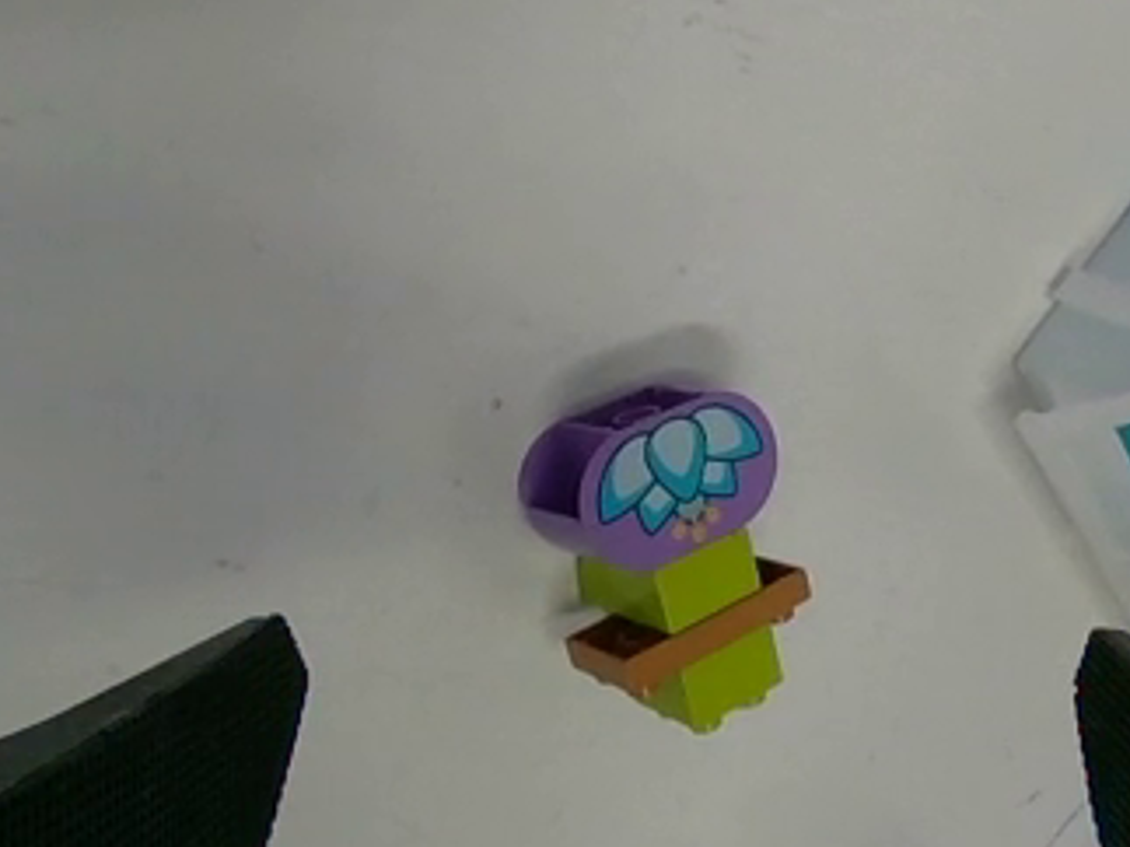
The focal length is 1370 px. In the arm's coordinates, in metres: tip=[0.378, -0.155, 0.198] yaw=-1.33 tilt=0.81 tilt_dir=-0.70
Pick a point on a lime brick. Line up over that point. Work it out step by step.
Lime brick: pixel (666, 596)
Spot straight below the gripper: (118, 260)
Error right in the picture ≈ 0.110 m
Error up in the picture ≈ -0.101 m
Picture right, in the arm's axes = (cos(yaw), sin(yaw)) = (cos(-1.33), sin(-1.33)) = (0.238, -0.971)
Picture up, in the arm's axes = (-sin(yaw), cos(yaw)) = (0.971, 0.238)
Move = error right × picture right + error up × picture up = 0.110 × (0.238, -0.971) + (-0.101) × (0.971, 0.238) = (-0.072, -0.131) m
Goal = tip + move = (0.378, -0.155) + (-0.072, -0.131) = (0.306, -0.286) m
Length of the move = √((-0.072)² + (-0.131)²) = 0.149 m
Already lined up (within 0.02 m)? 0.149 ≥ 0.02, so no
